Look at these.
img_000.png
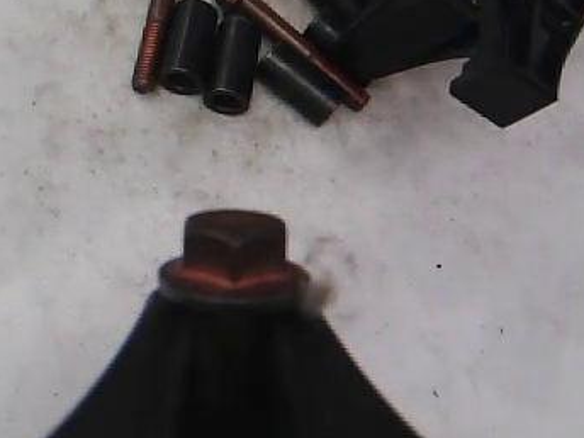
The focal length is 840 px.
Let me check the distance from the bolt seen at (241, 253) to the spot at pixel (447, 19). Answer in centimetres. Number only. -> 19.3
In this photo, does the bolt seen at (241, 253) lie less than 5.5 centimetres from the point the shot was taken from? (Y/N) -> N.
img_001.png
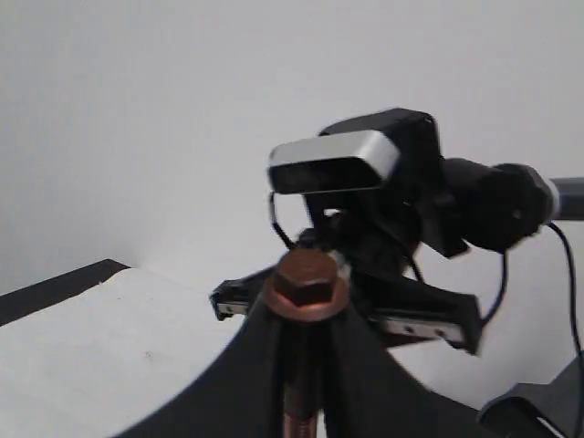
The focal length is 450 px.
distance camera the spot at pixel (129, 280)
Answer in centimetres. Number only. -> 85.0
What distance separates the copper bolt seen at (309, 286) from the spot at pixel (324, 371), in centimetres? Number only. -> 2.0
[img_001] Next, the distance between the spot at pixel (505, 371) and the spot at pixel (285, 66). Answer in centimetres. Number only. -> 58.5
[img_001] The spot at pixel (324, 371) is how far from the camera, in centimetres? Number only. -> 9.9
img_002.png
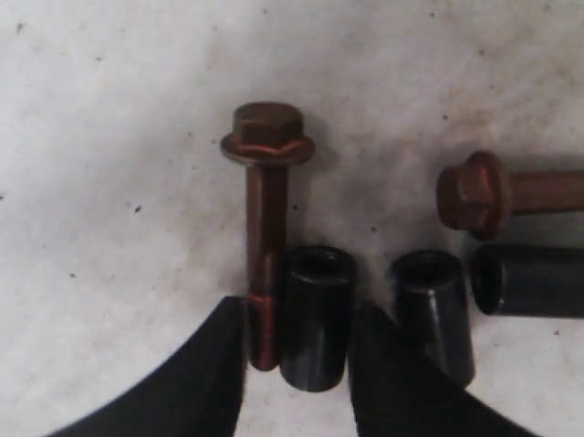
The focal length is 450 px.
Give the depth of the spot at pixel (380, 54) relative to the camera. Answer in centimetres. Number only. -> 10.0
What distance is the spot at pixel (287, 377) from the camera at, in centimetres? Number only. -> 11.8
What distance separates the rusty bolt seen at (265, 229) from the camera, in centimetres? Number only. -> 10.5
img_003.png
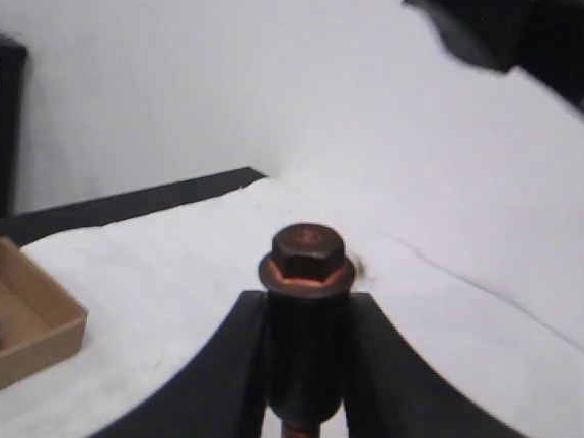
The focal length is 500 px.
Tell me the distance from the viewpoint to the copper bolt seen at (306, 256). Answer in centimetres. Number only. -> 10.1
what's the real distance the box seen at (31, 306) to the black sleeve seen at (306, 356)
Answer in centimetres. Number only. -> 45.9
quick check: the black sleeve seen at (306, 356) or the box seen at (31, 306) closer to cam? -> black sleeve
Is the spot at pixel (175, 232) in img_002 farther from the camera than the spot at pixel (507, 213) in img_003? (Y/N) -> N.
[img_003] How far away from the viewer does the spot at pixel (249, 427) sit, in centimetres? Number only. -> 9.2
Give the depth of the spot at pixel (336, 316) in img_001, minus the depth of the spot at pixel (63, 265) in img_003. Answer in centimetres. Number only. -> -45.4
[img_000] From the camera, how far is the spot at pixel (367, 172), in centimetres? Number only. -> 32.9
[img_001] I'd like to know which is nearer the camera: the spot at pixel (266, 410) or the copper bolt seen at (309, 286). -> spot at pixel (266, 410)
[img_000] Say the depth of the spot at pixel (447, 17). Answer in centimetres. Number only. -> 27.5
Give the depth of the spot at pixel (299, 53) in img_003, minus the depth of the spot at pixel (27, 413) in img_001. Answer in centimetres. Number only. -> 30.0
